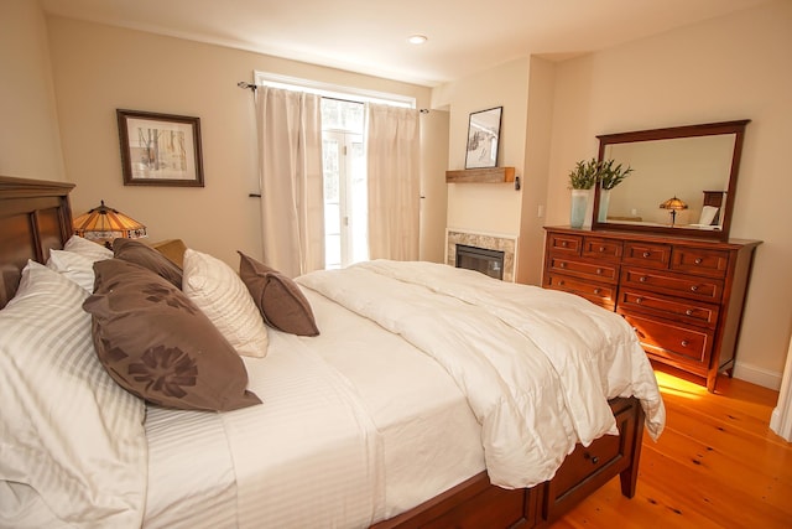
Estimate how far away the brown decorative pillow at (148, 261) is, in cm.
144.6
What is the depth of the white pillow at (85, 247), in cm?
156.0
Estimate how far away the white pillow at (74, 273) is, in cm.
124.1
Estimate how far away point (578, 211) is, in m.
3.541
